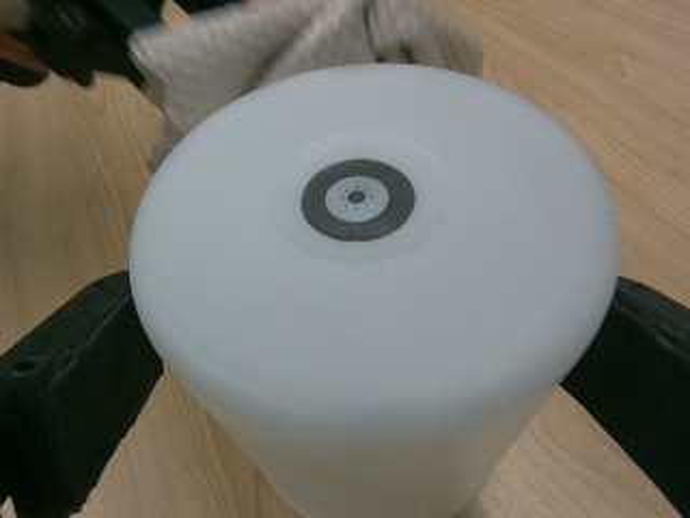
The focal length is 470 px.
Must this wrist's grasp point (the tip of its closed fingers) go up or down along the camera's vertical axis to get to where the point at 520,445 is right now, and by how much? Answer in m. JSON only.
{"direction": "down", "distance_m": 0.059}

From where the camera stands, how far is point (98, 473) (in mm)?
69

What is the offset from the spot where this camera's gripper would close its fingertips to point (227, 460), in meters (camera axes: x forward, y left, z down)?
(0.059, 0.046, 0.069)

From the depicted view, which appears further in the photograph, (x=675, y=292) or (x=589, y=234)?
(x=675, y=292)

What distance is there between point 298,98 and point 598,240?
2.06 inches

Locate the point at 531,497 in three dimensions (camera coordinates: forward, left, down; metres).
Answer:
(0.157, -0.061, 0.079)

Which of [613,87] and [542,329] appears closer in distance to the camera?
[542,329]

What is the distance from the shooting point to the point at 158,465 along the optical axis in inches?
6.81

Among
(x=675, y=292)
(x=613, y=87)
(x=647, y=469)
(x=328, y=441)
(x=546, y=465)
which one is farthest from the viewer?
(x=613, y=87)

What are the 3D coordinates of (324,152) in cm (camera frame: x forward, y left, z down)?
(7.5, 0.3, -1.7)

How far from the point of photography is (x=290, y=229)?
0.220 ft

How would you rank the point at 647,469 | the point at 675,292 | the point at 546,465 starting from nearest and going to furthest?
the point at 647,469 < the point at 546,465 < the point at 675,292

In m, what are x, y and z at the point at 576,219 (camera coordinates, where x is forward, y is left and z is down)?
(0.066, -0.032, -0.005)

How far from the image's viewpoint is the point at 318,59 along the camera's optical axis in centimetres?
11.8

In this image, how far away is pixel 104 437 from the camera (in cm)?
7.1

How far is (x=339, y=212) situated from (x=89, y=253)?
21.9 cm

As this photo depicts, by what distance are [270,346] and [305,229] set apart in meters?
0.02

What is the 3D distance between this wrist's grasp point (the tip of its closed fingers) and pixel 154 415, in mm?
121

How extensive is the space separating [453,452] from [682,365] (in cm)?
3.5

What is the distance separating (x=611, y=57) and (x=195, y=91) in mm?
284

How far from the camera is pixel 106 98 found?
1.078ft

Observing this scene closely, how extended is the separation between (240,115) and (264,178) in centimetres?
1.6

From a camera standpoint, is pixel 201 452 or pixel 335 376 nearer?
pixel 335 376

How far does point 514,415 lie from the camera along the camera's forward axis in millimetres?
59

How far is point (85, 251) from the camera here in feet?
0.80

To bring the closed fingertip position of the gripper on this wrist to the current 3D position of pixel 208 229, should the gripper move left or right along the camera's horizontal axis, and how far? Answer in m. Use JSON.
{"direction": "left", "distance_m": 0.023}

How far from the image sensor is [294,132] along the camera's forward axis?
7.8 cm
